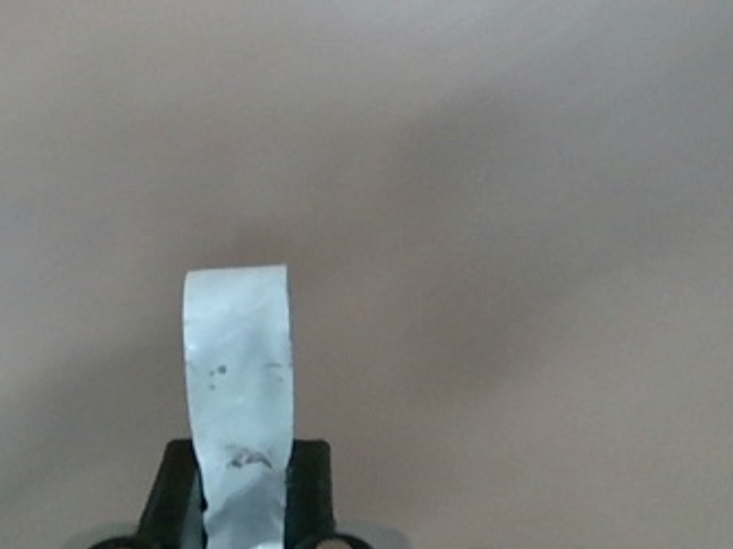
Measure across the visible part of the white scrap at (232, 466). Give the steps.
Actual size ≈ 1.6 cm
Edge pixels: (200, 468), (287, 463)
Size in pixels = sqrt((287 - 200)^2 + (468 - 463)^2) = 87 px
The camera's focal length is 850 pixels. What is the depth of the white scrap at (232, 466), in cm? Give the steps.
Distance from the camera = focal length * actual size / size in pixels = 850 * 1.6 / 87 = 15.6 cm
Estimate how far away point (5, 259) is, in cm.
22.3
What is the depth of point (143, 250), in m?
0.220
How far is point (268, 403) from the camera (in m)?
0.152
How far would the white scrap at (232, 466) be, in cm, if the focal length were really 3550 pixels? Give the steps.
Distance from the camera = focal length * actual size / size in pixels = 3550 * 1.6 / 87 = 65.3 cm
